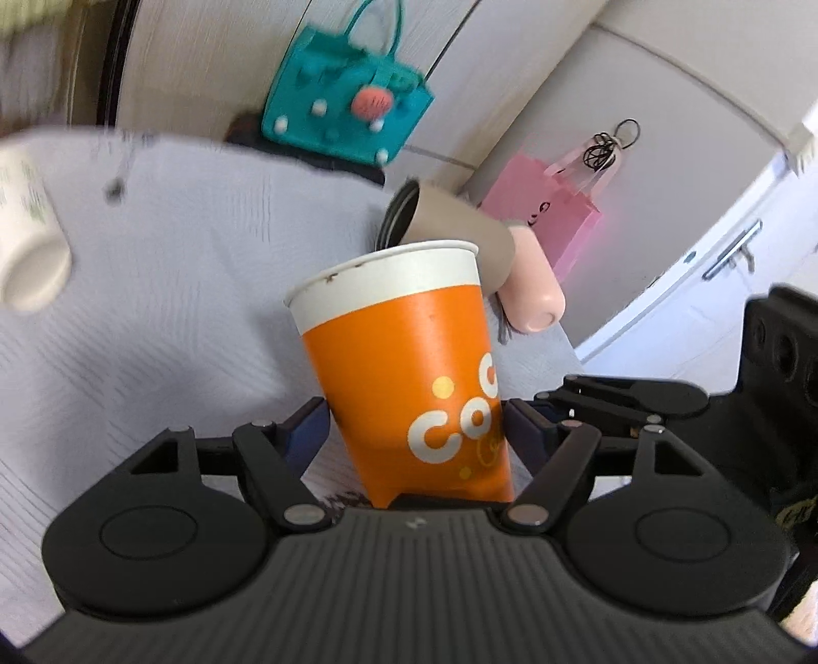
How wide must the gripper open to fit around the orange paper cup @ x=393, y=328?
0.065 m

Which one is closer to the lens, the pink paper bag @ x=535, y=192 or the teal felt bag @ x=342, y=100, in this image?
the teal felt bag

Tell me the distance between the camera and the taupe cup @ x=422, y=213.
0.268 m

